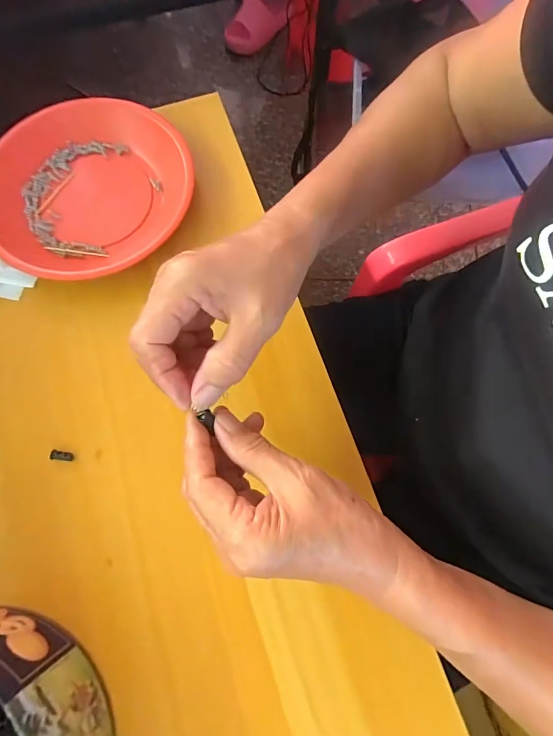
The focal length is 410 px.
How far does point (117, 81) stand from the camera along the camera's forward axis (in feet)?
3.555

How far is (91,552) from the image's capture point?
0.999ft

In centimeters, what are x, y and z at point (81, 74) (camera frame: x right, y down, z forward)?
(-52.4, -78.8, 105.9)

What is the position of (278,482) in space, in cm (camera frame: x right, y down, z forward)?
(0.1, 6.2, 22.3)

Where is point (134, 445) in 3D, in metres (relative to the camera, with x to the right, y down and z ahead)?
(-0.114, 0.062, 0.326)

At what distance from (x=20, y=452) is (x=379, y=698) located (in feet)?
1.057

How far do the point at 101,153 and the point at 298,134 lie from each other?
0.756 m

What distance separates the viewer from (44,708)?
23.3cm

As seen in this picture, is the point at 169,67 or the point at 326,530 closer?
the point at 326,530

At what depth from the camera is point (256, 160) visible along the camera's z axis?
41.57 inches

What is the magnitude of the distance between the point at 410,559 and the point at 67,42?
135.0cm

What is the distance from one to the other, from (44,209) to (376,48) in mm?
486

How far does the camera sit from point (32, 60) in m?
1.014

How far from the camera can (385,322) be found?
1.632ft

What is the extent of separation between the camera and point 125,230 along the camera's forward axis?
38.4 centimetres

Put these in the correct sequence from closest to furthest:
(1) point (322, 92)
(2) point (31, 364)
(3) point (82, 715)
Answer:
(3) point (82, 715), (2) point (31, 364), (1) point (322, 92)

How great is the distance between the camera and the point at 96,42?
1.007m

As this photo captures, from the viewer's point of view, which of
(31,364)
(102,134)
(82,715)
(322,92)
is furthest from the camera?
(322,92)

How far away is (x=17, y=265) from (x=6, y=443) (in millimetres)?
149

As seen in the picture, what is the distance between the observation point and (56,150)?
39.9 cm

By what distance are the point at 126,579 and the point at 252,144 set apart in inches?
42.63

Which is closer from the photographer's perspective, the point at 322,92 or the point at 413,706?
the point at 413,706

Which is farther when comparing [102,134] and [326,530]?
[102,134]
